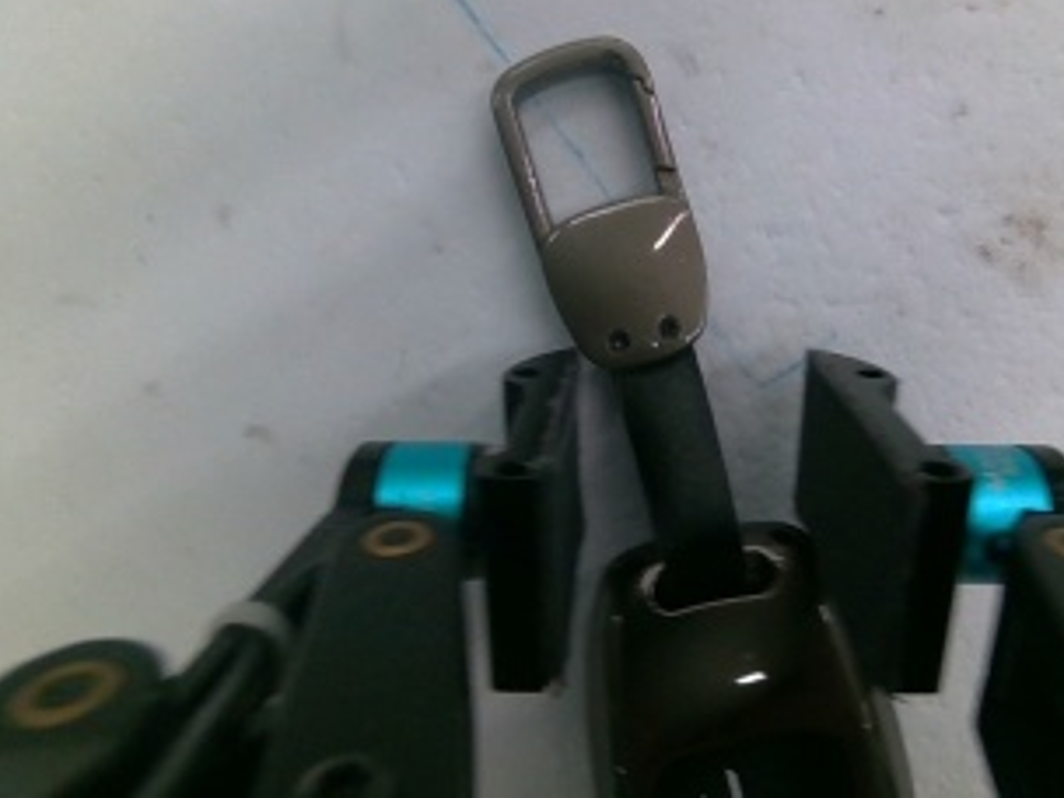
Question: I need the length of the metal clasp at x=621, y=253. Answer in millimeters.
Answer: ~43mm

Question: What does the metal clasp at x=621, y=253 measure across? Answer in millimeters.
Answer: ~20mm

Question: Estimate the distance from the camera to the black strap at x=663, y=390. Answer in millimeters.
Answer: ~99mm

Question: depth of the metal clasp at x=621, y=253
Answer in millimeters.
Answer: ~97mm

